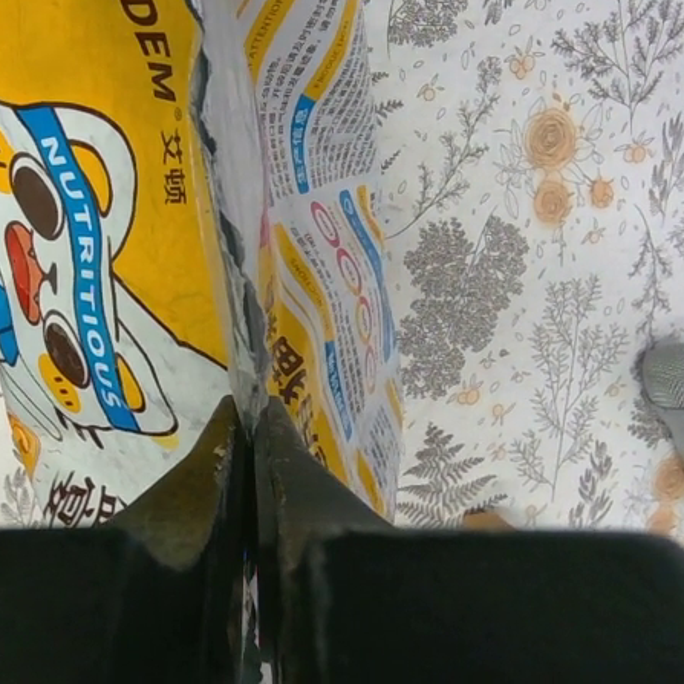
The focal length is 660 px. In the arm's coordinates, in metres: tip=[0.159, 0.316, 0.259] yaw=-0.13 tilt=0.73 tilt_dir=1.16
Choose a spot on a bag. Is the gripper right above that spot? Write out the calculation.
Bag: at (91, 210)
Spot straight below the gripper: (153, 282)
Offset right in the image ≈ -0.033 m
Offset up in the image ≈ 0.044 m
Image right, in the arm's axes = (cos(yaw), sin(yaw)) = (cos(-0.13), sin(-0.13)) = (0.992, -0.130)
Image up, in the arm's axes = (-sin(yaw), cos(yaw)) = (0.130, 0.992)
Move = offset right × image right + offset up × image up = -0.033 × (0.992, -0.130) + 0.044 × (0.130, 0.992) = (-0.027, 0.048) m
Target = tip + move = (0.159, 0.316) + (-0.027, 0.048) = (0.132, 0.364) m
Length of the move = √((-0.027)² + 0.048²) = 0.055 m
Lined up (within 0.02 m)? 0.055 ≥ 0.02, so no
